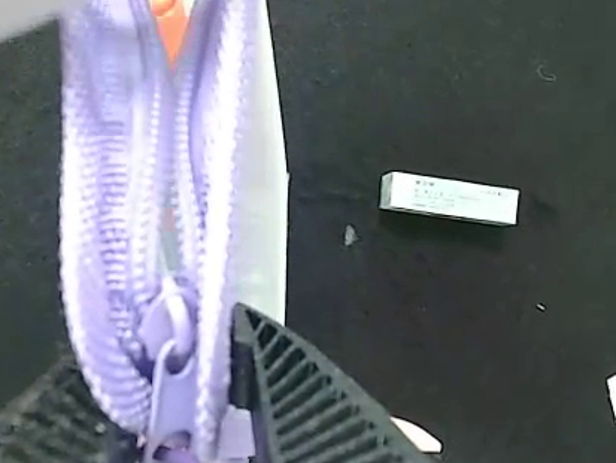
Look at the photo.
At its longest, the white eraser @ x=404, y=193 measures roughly 60 millimetres.
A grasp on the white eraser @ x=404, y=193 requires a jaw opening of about 16 millimetres.
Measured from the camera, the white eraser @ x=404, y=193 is 294 millimetres away.
